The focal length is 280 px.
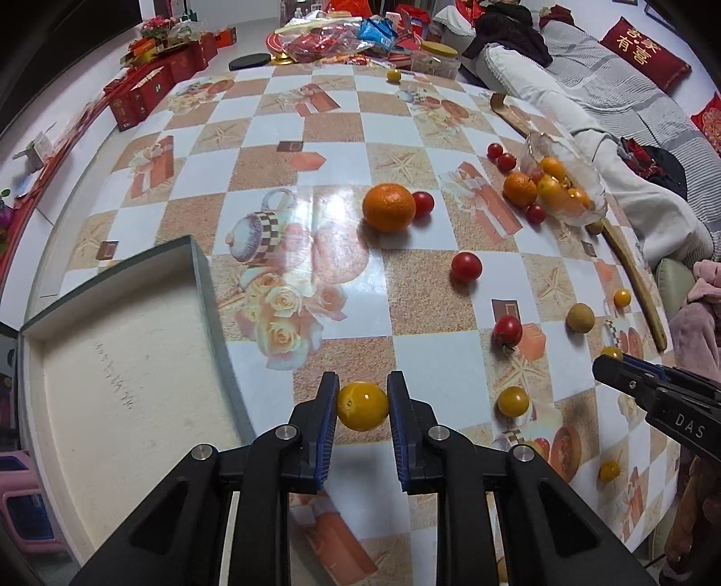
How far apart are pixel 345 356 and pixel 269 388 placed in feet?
0.168

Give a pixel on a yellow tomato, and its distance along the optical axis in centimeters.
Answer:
(362, 405), 10.6 centimeters

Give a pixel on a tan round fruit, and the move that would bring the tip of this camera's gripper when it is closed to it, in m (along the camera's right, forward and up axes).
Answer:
(580, 318), offset (0.183, 0.052, 0.026)

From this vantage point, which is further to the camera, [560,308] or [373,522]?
[560,308]

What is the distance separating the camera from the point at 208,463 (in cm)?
6.1

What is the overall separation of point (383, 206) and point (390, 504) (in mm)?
194

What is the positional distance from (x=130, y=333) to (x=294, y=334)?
4.91 inches

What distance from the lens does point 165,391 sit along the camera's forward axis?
13.9cm

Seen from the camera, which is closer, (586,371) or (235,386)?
(235,386)

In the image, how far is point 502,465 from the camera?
0.066 metres

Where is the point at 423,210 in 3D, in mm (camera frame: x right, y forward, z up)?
(48, 206, 76)

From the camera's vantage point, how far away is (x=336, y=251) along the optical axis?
0.195 m

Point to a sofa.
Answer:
(608, 90)

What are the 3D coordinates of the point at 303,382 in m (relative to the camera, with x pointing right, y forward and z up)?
(-0.036, 0.161, -0.045)

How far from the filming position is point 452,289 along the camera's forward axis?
19.6cm

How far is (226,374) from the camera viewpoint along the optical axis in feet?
0.461

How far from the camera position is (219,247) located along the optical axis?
7.33 inches

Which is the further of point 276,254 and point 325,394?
point 276,254

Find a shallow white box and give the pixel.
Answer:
(121, 360)

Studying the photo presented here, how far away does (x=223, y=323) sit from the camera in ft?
0.547

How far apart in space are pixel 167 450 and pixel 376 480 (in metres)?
0.133

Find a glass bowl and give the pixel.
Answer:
[586,216]
